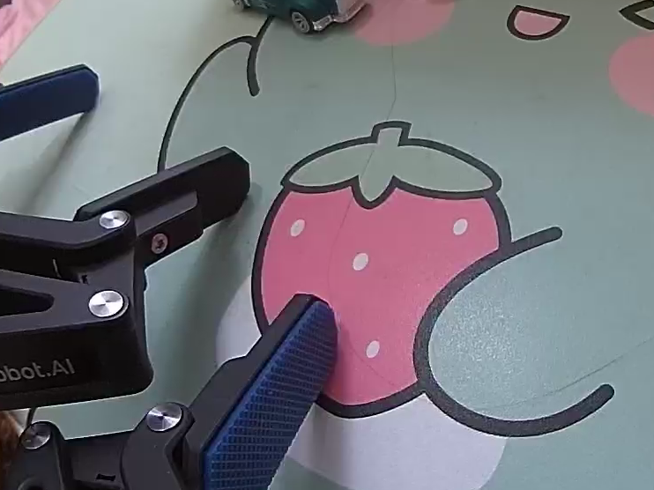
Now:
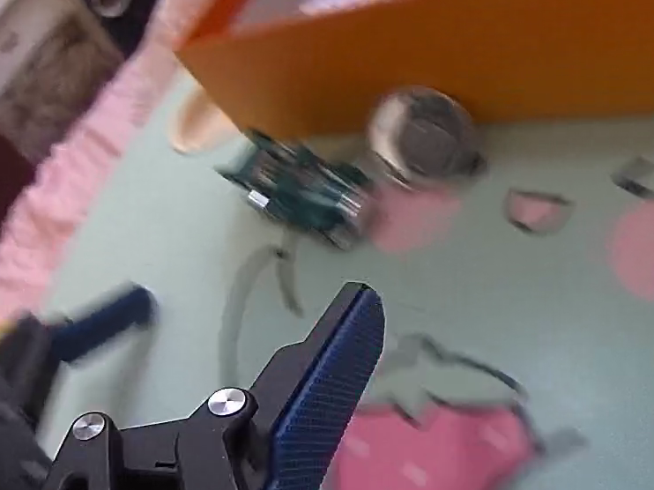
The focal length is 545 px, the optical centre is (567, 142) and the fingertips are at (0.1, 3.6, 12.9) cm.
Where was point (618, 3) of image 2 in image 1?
out of view
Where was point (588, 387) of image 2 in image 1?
[574, 188]
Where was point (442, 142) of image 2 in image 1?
out of view
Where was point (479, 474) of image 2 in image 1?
[438, 265]
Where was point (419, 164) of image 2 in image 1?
out of view
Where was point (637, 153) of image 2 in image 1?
out of view
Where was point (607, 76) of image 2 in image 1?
out of view
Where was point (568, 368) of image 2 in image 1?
[553, 168]
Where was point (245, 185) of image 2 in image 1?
out of view
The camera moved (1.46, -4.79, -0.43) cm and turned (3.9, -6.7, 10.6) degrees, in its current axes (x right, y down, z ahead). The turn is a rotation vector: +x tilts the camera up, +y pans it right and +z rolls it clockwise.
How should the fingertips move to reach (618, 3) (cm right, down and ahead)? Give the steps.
Same point in image 1: out of view, so can't triangulate
Depth ≈ 14.9 cm
Right of the camera = (x - centre x) · depth / focal length = (618 - 567) · 14.9 / 545 = 1.4 cm
Down from the camera = (y - centre y) · depth / focal length = (3 - 142) · 14.9 / 545 = -3.8 cm
Offset = (right, down, depth) - fingertips = (1.4, -3.8, 14.9) - (0.1, 3.6, 12.9) = (1.3, -7.4, 2.0) cm
Would the fingertips close on that exact spot? no
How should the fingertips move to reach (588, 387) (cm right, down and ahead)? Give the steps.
Same point in image 1: (574, 188)
Lens distortion: too large to triangulate
Depth ≈ 13.6 cm
Right of the camera ≈ 0.6 cm
Down from the camera ≈ 6.6 cm
Offset = (right, down, depth) - fingertips = (0.6, 6.6, 13.6) - (0.1, 3.6, 12.9) = (0.5, 3.0, 0.7) cm
Would the fingertips close on that exact spot? no
